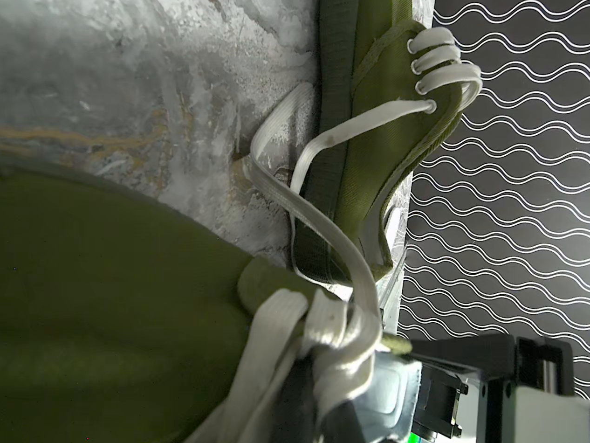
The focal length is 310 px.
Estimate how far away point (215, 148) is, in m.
0.149
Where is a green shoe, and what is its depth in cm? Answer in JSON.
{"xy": [388, 59], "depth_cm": 18.4}
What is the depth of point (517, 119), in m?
0.559
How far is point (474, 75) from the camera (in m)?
0.167
